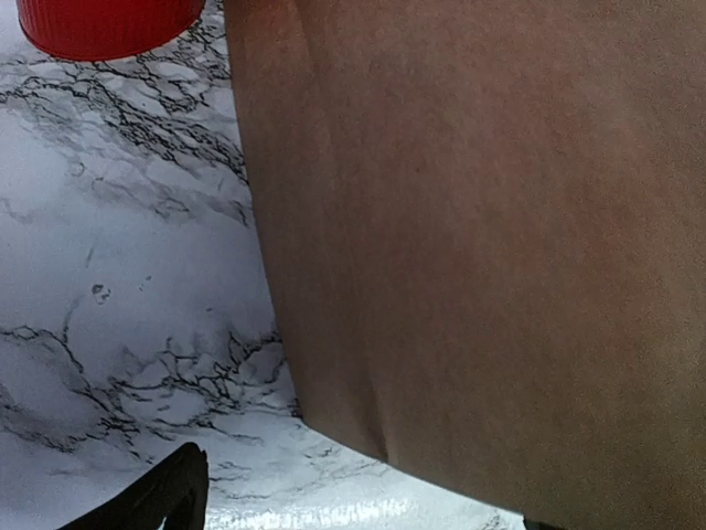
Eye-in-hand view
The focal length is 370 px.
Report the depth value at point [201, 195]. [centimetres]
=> Roughly 14.2 centimetres.
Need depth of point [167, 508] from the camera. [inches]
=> Close to 2.7 inches.
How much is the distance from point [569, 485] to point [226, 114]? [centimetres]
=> Approximately 18.1 centimetres.
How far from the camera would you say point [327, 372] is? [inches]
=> Around 4.9 inches.
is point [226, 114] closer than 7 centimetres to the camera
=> No.
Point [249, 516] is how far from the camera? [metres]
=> It's about 0.125 metres away.
